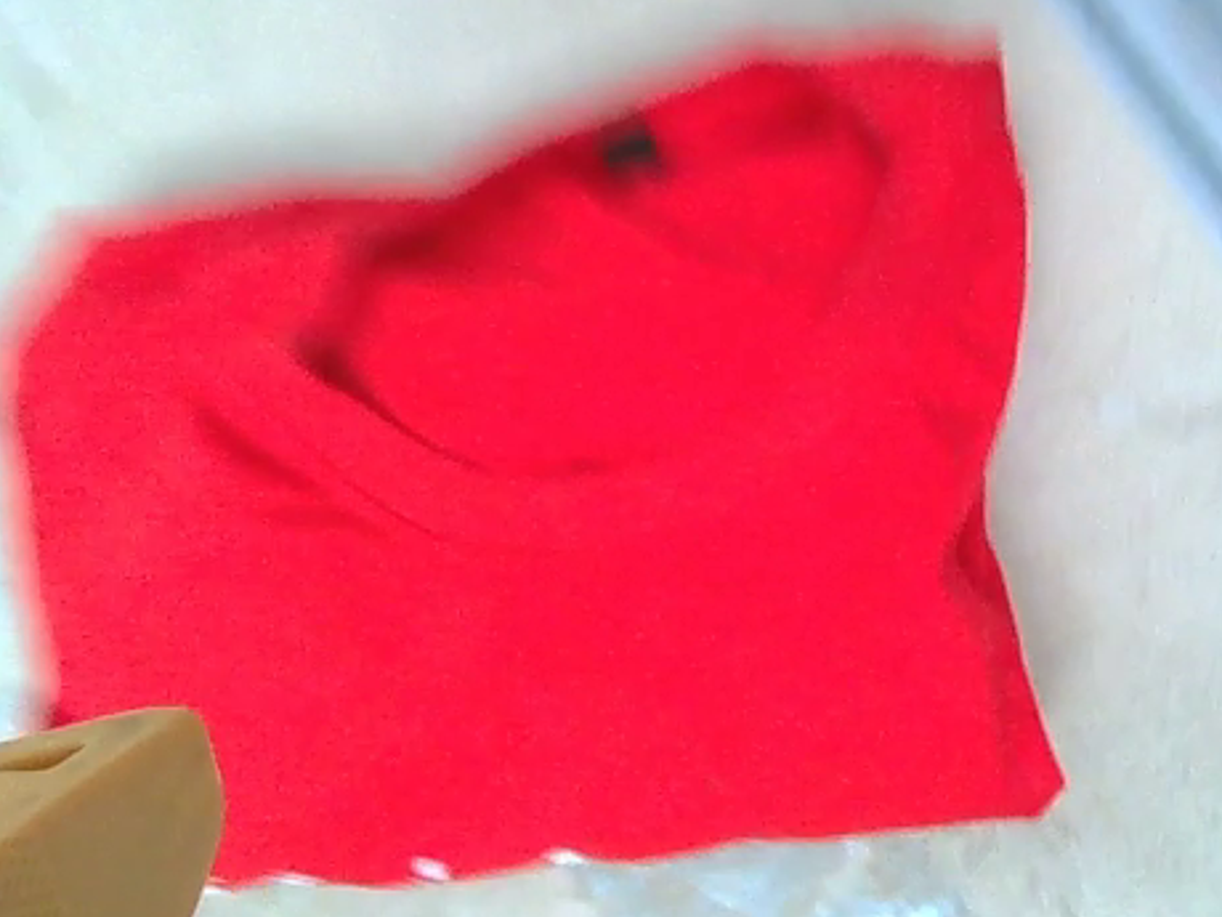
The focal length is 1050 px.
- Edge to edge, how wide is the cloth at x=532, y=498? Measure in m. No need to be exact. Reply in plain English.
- The cloth at x=532, y=498 measures 0.17 m across.
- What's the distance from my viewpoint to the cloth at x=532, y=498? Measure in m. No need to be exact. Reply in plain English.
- The cloth at x=532, y=498 is at a depth of 0.25 m.
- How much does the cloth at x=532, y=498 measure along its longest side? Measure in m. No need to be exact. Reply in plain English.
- The length of the cloth at x=532, y=498 is about 0.26 m.
